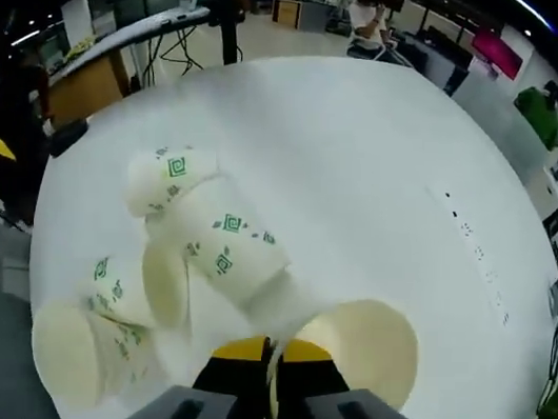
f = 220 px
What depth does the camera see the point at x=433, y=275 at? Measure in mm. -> I'd say 208 millimeters.
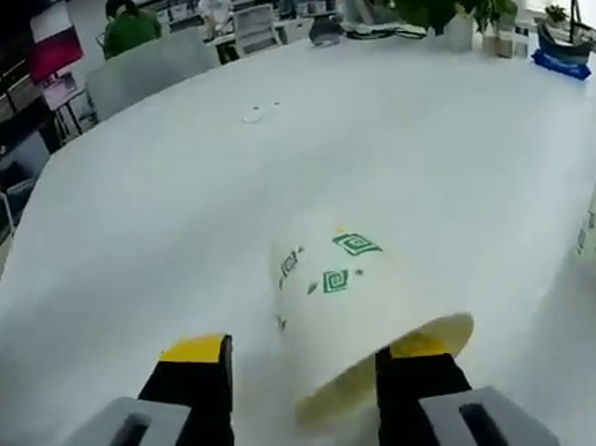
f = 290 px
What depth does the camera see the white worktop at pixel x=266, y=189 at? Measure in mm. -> I'd say 253 millimeters.
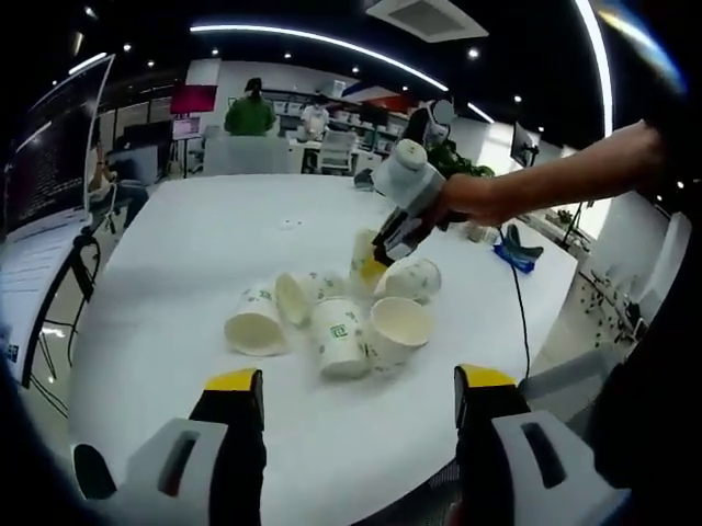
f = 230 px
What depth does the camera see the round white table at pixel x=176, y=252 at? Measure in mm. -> I'd say 383 millimeters.
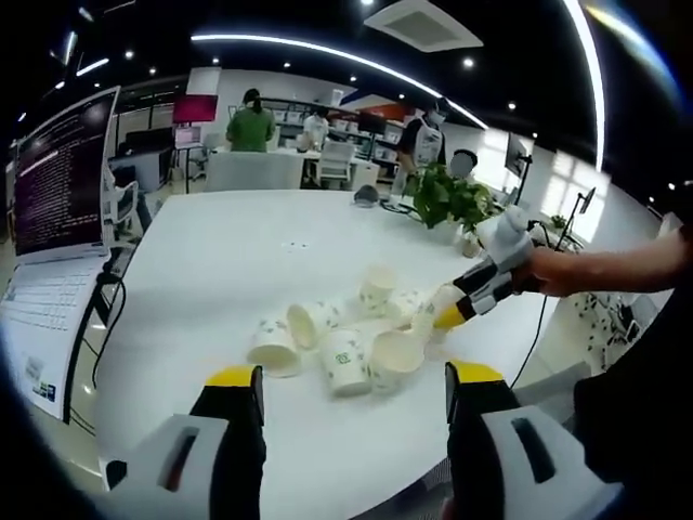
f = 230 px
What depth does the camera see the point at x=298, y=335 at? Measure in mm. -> I'd say 342 millimeters.
